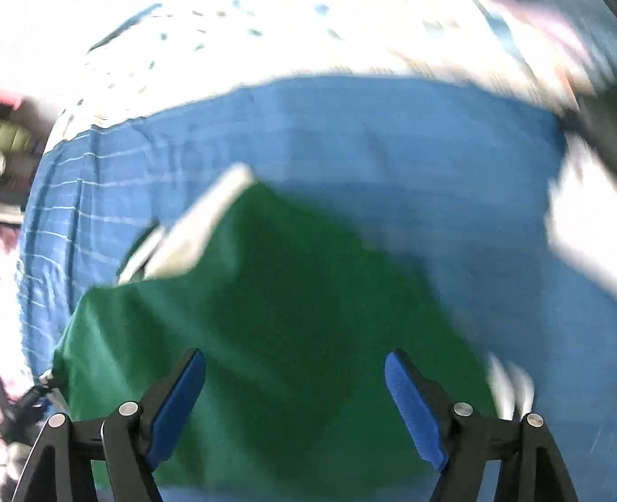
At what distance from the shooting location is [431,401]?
0.070 metres

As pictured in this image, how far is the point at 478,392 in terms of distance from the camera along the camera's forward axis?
0.147 meters

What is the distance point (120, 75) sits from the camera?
0.428 metres

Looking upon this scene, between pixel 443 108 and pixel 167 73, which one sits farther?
pixel 167 73

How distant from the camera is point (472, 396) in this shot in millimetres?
146

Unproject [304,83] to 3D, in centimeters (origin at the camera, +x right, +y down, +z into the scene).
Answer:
(-0.2, -17.5, 25.0)

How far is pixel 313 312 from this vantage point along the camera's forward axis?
178mm

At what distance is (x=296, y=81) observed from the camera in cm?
25.4

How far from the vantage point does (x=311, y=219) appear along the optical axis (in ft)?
0.653

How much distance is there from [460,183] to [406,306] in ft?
0.361

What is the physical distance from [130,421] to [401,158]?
0.236 m

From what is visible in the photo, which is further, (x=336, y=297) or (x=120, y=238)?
(x=120, y=238)

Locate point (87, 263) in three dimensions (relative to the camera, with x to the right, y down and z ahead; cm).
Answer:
(-33.5, 1.0, 32.4)

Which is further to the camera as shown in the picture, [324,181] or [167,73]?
[167,73]

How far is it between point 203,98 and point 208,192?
0.500 feet

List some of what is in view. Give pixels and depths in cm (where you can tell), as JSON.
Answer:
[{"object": "blue sheet", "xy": [387, 144], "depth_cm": 21.7}, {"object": "green garment", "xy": [279, 333]}]

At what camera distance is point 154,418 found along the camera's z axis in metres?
0.057

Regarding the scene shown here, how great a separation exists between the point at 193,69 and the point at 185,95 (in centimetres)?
5.8
